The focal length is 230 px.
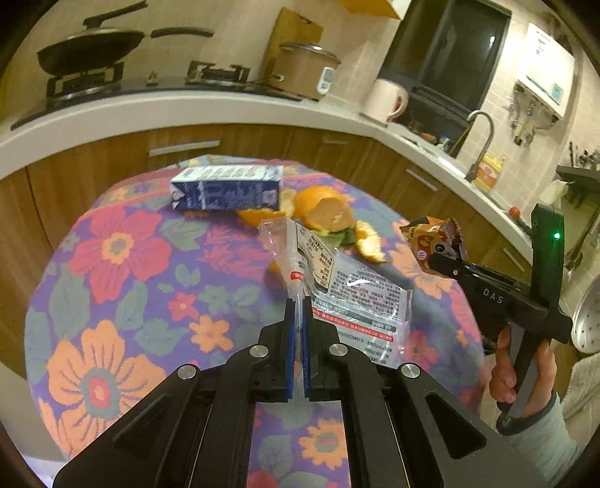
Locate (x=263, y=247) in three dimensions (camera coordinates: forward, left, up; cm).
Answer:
(25.8, 4.1, 0.1)

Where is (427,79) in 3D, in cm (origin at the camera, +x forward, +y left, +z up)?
(100.3, -81.3, 107.9)

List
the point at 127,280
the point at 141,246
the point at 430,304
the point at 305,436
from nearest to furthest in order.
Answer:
the point at 305,436 → the point at 127,280 → the point at 141,246 → the point at 430,304

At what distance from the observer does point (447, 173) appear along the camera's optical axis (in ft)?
2.265

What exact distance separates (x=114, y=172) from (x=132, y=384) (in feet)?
1.084

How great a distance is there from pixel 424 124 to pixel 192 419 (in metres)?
1.607

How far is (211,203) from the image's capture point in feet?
0.813

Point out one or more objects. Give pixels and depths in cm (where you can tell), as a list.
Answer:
- flowered tablecloth (113, 263): 17.6 cm
- orange wrapper (431, 237): 21.0 cm
- blue milk carton (229, 190): 23.8 cm
- clear printed plastic wrapper (349, 293)

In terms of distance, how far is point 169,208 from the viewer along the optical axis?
10.09 inches

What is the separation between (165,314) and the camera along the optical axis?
16.6 centimetres

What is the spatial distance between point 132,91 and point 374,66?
141.8 centimetres

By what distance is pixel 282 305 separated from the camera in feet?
0.694

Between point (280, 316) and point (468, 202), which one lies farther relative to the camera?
point (468, 202)

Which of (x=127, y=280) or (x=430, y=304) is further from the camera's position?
(x=430, y=304)

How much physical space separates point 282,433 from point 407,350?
6.06 inches

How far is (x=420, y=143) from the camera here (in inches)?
45.03

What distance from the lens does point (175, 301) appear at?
17.8cm

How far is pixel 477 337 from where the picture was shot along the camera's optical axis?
0.252m
